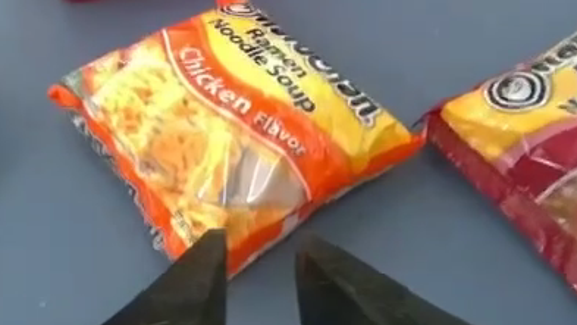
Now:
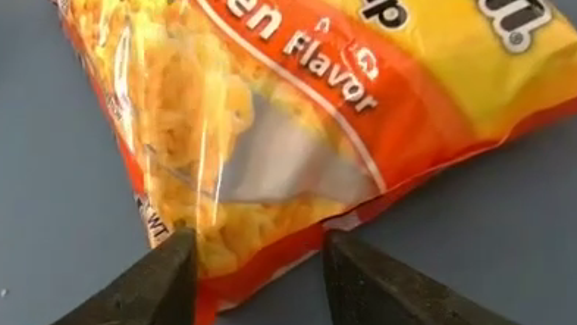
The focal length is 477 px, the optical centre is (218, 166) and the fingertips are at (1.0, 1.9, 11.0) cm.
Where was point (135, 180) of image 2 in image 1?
[152, 212]
